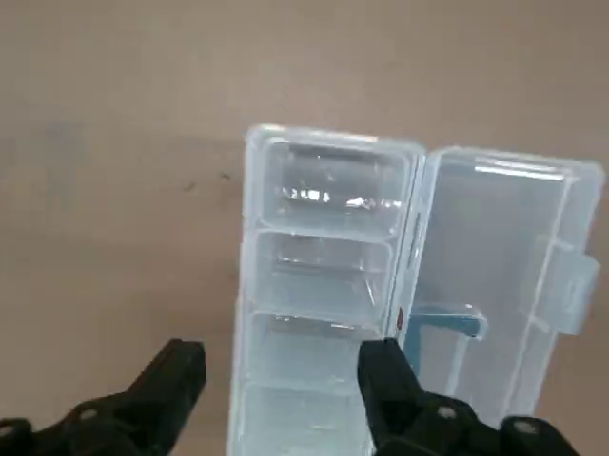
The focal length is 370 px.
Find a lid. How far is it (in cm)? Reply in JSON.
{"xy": [504, 279], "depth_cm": 32.6}
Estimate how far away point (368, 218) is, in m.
0.314
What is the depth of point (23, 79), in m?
0.318
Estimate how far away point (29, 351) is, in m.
0.378
